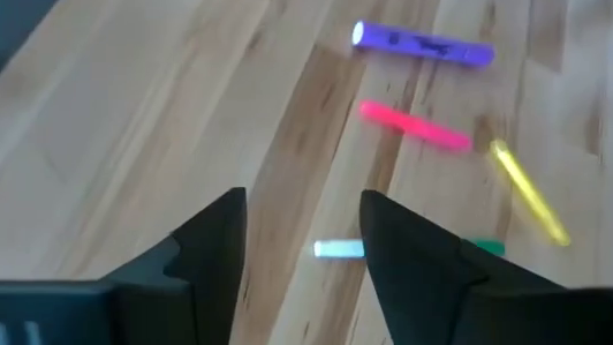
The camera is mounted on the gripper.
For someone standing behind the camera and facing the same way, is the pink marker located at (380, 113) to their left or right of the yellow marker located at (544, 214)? left
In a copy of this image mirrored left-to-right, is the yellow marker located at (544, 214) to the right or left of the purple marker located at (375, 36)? left
